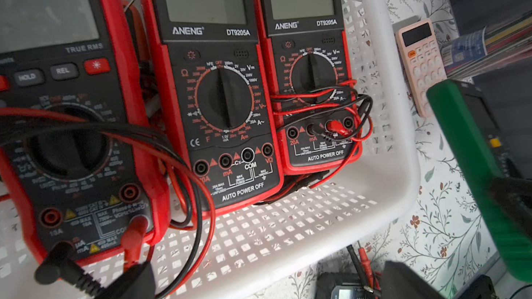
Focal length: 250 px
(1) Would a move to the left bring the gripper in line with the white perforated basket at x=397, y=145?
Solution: No
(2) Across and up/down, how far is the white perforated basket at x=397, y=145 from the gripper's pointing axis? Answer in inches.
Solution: Shift 5.2 in right and 1.1 in down.
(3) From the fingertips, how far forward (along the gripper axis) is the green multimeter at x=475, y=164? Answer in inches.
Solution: 4.6 in in the pointing direction.
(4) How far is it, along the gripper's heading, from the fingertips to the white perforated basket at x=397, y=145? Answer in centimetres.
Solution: I'd say 15.0 cm.
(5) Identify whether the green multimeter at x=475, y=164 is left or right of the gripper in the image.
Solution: Right!
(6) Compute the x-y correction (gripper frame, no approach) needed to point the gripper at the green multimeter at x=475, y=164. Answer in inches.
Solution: It's 7.2 in right and 1.1 in down.
